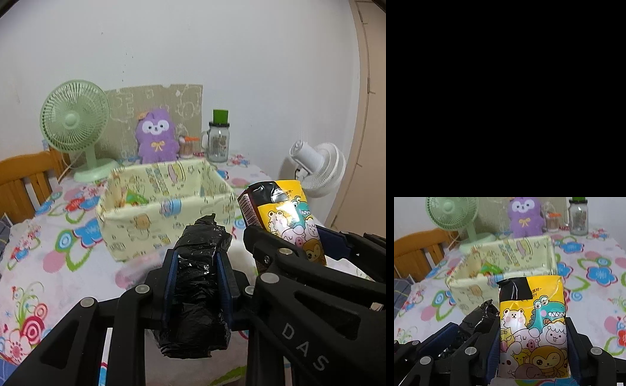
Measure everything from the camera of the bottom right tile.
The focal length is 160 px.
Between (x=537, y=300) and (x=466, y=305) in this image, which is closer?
(x=537, y=300)

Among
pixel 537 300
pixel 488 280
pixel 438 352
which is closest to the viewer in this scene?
pixel 537 300

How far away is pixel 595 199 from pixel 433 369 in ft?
2.497

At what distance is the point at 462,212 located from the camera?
478mm

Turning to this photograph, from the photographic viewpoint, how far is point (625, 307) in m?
0.243

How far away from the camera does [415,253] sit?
866mm

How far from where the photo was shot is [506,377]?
9.6cm

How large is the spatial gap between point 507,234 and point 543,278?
0.626 meters

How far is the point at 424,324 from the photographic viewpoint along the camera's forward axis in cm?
34.6

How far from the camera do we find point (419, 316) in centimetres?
37.4

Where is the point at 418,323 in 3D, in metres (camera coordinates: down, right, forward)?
(0.085, -0.241, 0.352)

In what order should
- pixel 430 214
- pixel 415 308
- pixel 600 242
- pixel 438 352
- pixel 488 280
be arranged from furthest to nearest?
pixel 430 214, pixel 600 242, pixel 415 308, pixel 488 280, pixel 438 352

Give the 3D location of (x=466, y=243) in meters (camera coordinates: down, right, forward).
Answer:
(-0.211, -0.201, 0.657)

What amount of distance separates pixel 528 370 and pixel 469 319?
0.246 ft

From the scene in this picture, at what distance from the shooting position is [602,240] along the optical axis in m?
0.464

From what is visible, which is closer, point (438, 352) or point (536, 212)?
point (438, 352)

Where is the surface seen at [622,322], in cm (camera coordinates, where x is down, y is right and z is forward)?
(6.0, 20.0, 22.2)

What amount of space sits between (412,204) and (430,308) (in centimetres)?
71.1

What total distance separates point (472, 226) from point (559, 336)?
0.628m

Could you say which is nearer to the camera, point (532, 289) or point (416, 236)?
point (532, 289)

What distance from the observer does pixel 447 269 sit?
54.5 cm

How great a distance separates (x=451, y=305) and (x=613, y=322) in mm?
366

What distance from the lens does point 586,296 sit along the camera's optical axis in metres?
0.295
